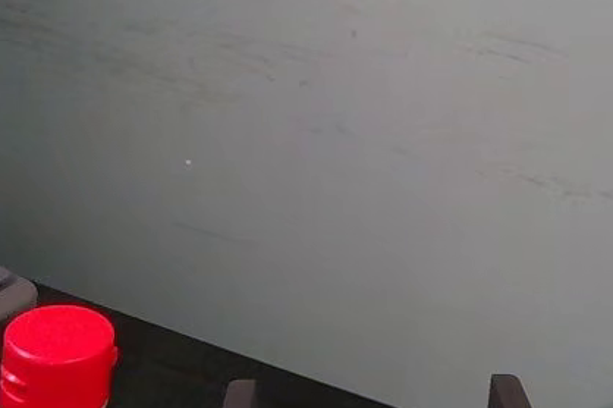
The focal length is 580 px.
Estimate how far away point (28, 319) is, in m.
0.163
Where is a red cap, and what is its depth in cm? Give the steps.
Location: (59, 351)
Edges: (2, 363), (110, 372)
Span in the image = √((110 − 2)² + (372 − 363)²) = 108 px
Physical span ≈ 2.8 cm
Distance = focal length × physical span ÷ span in the image = 580 × 2.8 ÷ 108 = 15.0 cm
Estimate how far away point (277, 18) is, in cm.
68.5
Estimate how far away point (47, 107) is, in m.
0.783
